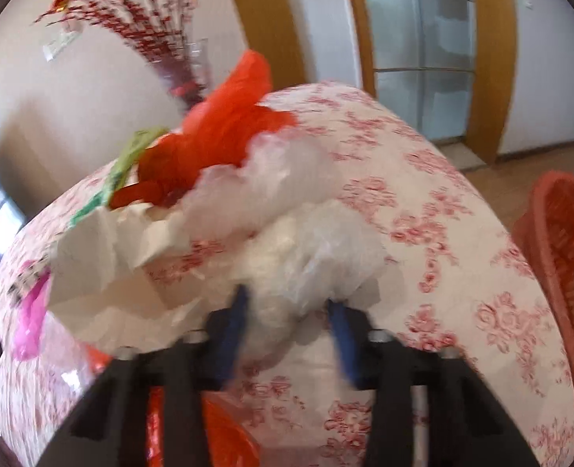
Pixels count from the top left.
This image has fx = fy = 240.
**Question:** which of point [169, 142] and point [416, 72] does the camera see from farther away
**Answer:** Point [416, 72] is deeper.

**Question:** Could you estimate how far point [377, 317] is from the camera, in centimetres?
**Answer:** About 11.6 cm from the camera.

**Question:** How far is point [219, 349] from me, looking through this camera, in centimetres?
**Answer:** Estimated at 7.1 cm.

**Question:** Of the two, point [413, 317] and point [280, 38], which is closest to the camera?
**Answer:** Point [413, 317] is nearer.

